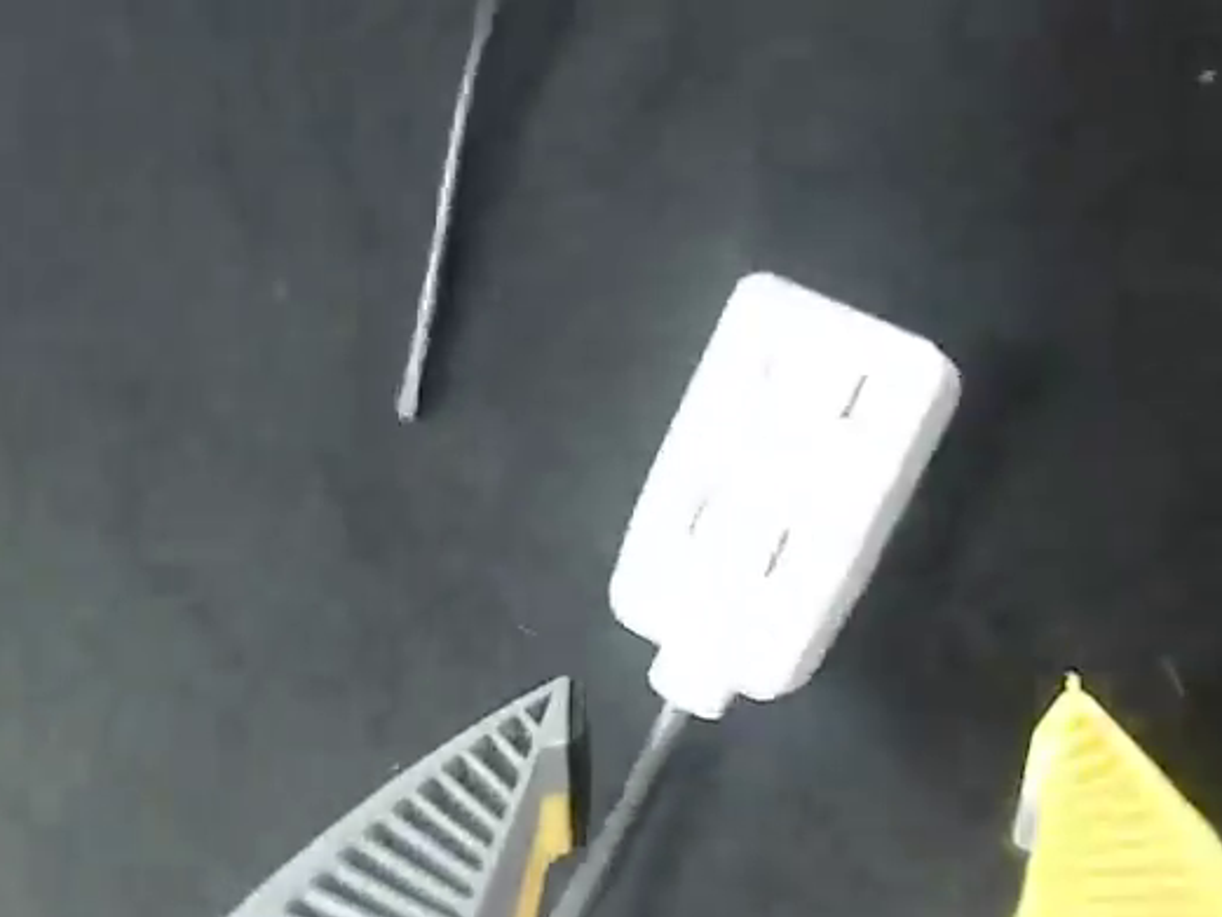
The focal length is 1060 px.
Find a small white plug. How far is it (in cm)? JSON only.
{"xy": [815, 411], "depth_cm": 13.6}
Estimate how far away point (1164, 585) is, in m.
0.14
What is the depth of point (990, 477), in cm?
14.5
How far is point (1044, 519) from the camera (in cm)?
14.2
